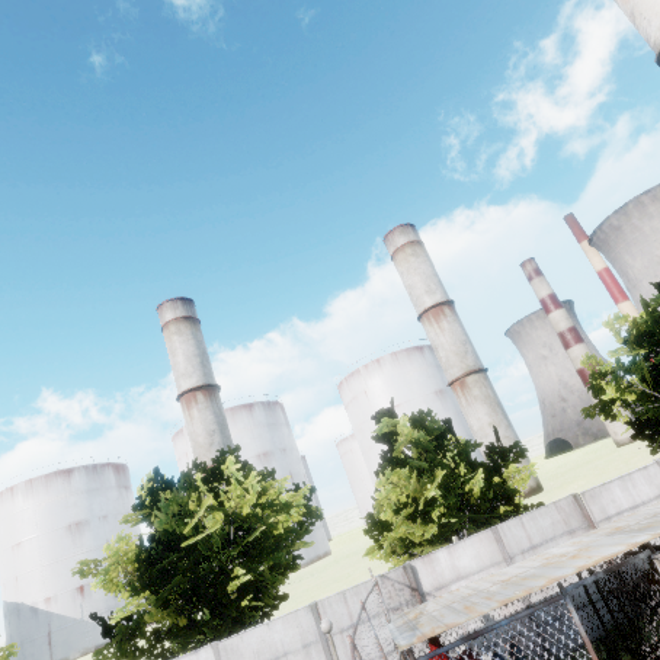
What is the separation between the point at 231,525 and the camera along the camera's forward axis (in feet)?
56.3

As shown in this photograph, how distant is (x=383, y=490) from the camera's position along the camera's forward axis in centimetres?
1554

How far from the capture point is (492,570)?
44.0 feet

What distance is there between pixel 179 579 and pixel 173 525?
6.82 ft

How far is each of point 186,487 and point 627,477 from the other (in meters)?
15.4

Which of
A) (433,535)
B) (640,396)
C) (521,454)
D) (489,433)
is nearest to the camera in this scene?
(433,535)

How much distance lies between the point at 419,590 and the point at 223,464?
9.78m

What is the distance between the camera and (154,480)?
17.6m

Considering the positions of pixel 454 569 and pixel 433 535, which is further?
pixel 433 535

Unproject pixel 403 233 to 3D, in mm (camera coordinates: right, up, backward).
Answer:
(11303, 14516, -70691)

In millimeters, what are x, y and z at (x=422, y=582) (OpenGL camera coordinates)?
(2737, -7431, -13326)

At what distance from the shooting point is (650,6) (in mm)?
19642

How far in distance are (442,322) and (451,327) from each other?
4.83 feet

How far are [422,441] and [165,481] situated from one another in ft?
32.9

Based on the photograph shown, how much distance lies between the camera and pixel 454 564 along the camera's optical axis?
1348cm

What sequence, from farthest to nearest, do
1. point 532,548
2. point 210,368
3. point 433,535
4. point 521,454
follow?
point 210,368 > point 521,454 > point 433,535 > point 532,548

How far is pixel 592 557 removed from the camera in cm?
871

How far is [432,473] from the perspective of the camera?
15538mm

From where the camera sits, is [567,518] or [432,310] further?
[432,310]

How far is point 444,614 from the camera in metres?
9.14

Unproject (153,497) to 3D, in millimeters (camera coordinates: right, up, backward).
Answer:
(-6956, -6694, -18516)

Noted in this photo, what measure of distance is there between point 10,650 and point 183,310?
54333 mm

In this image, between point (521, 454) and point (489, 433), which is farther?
point (489, 433)
